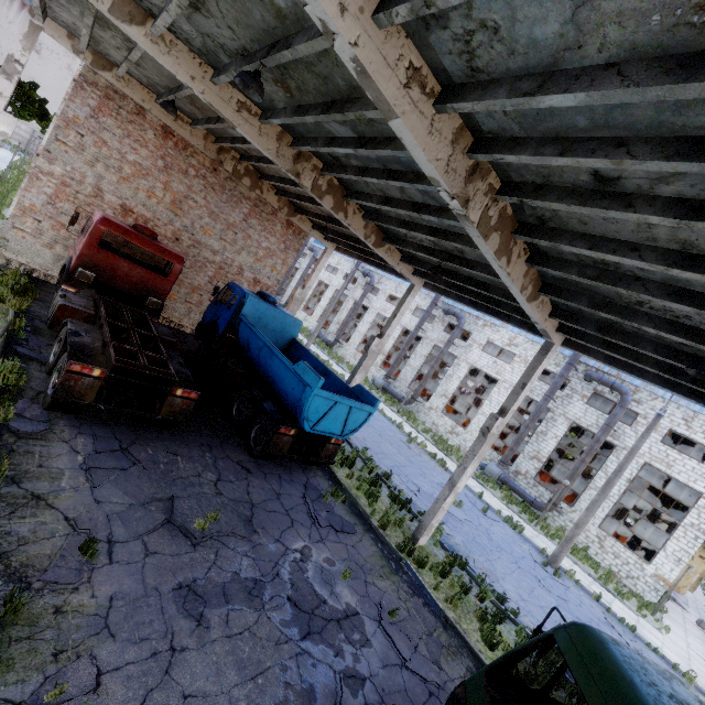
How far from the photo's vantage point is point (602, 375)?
25.0 m

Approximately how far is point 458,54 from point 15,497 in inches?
344

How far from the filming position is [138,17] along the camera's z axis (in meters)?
6.92

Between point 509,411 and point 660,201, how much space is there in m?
7.41

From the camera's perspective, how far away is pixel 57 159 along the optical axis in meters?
12.6

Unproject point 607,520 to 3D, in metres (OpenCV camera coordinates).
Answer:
(17.81, 11.74, 24.62)

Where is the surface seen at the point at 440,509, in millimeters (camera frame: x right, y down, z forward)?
(2733, 4898, 11000)

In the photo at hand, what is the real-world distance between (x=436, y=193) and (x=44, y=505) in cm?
940

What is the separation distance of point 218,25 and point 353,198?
208 inches

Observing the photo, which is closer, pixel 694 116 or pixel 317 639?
pixel 694 116

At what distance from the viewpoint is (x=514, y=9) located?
126 inches

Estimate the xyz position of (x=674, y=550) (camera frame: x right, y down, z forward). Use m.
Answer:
(18.41, 11.30, 20.14)

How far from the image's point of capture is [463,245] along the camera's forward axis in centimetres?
880

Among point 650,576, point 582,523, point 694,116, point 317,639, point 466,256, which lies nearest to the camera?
point 694,116

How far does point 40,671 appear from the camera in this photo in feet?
12.9

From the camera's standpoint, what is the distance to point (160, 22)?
646 centimetres

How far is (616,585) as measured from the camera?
1853 cm

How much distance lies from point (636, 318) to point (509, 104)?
5.49 metres

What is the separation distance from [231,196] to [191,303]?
216 inches

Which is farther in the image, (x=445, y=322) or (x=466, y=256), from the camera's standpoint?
(x=445, y=322)

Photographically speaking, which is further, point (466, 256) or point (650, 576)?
point (650, 576)

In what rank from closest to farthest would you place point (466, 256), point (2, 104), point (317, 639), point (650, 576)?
point (317, 639) → point (466, 256) → point (2, 104) → point (650, 576)

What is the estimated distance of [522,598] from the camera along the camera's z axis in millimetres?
11977
